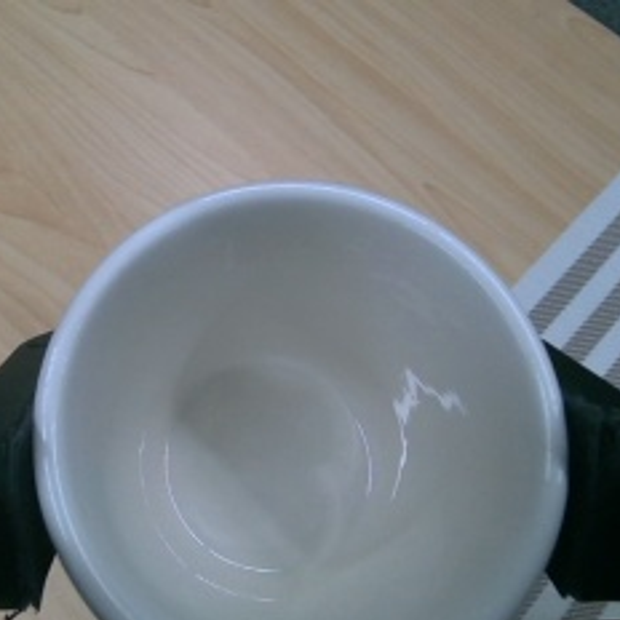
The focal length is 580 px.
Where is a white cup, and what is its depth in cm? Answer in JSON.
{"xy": [303, 455], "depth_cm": 9.5}
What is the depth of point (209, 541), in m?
0.092
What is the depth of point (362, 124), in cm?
32.7
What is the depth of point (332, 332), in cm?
9.0
